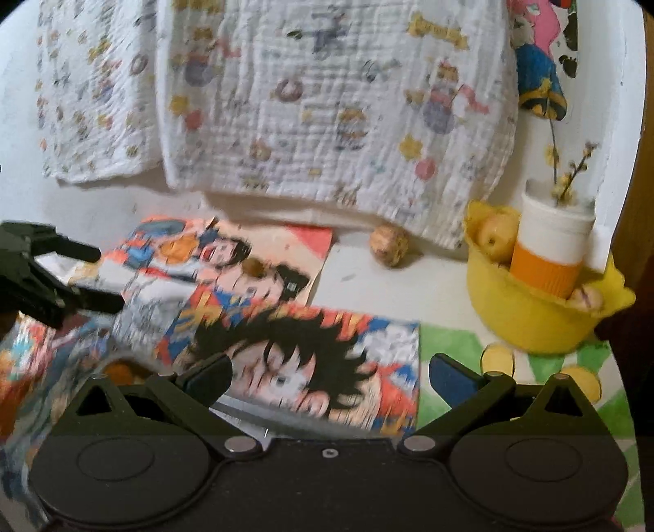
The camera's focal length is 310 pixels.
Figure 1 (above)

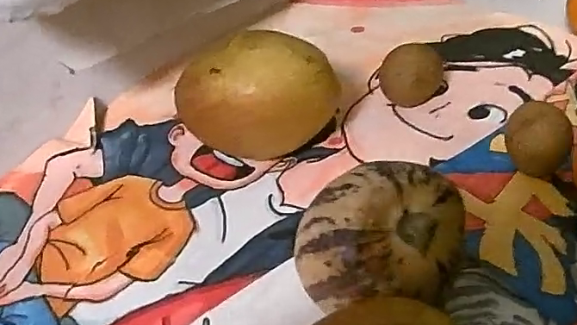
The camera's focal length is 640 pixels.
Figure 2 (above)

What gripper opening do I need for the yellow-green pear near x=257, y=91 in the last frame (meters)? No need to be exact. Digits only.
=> 0.06
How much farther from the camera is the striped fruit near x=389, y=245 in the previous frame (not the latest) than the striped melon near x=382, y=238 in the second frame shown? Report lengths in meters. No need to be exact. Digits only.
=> 0.21
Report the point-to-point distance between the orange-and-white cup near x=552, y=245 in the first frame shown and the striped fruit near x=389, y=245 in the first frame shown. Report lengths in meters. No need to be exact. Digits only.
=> 0.20
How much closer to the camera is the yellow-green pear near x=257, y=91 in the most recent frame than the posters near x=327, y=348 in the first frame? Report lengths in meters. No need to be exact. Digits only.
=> 0.05
